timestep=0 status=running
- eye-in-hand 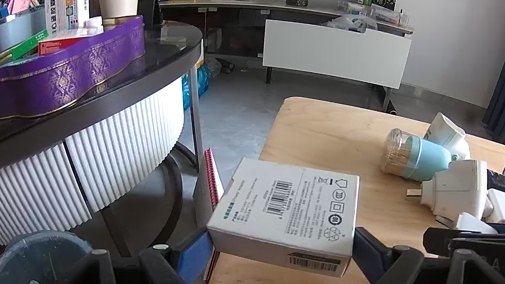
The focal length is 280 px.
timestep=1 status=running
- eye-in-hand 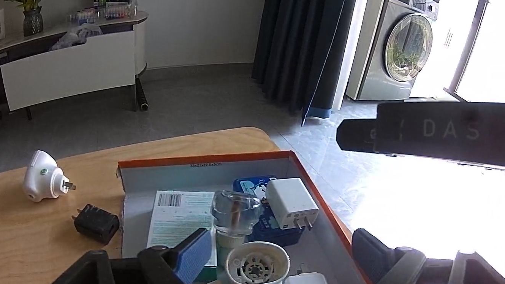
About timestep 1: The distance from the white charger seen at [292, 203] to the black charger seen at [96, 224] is twenty-one centimetres.
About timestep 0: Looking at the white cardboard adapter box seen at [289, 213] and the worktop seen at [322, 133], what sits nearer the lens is the white cardboard adapter box.
